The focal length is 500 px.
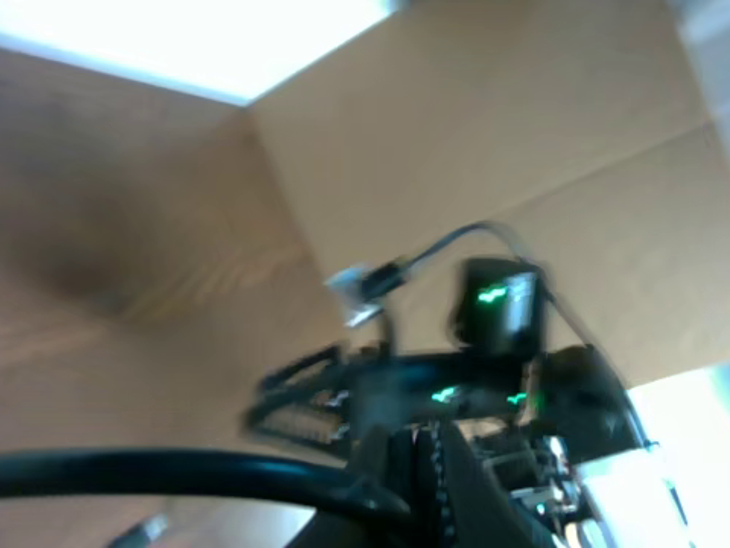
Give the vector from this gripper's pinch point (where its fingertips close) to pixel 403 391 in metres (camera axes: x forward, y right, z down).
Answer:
(0.264, 0.020, 0.052)

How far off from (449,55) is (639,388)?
2.330 ft

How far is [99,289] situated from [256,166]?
0.483m

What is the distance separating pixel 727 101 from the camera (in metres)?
2.723

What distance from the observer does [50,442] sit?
1.567ft

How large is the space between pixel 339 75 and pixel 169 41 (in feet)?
1.088

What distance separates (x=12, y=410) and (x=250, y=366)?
330 millimetres

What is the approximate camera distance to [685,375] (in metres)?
0.844

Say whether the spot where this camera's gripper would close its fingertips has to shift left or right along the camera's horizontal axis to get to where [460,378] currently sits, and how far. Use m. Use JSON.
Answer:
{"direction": "right", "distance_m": 0.063}

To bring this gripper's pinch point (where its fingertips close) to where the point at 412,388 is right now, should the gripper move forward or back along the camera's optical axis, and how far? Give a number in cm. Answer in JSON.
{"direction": "forward", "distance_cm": 26.6}

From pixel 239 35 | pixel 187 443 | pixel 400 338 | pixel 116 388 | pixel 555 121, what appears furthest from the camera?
pixel 400 338

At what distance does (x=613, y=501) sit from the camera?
342 millimetres

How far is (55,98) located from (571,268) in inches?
32.36

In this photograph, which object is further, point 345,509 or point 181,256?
point 181,256

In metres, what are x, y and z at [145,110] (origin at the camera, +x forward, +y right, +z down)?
(0.768, -0.325, -0.244)

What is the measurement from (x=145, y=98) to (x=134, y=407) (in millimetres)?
470

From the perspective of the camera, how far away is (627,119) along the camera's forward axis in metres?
0.800

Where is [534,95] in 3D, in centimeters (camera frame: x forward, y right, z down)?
(84.3, 29.9, -31.5)

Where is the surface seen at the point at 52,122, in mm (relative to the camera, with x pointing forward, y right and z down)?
(614, -364, -177)

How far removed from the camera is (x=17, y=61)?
1.980 ft

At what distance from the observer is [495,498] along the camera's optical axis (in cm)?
6.4

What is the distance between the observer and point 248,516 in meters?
0.646

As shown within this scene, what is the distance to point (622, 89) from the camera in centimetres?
79.2

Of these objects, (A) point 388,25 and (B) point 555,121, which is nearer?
(B) point 555,121

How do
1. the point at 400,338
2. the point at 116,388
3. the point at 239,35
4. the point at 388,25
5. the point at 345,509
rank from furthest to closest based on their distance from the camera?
the point at 400,338
the point at 388,25
the point at 239,35
the point at 116,388
the point at 345,509

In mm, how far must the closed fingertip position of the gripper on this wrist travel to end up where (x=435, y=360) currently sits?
286

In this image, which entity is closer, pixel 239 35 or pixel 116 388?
pixel 116 388
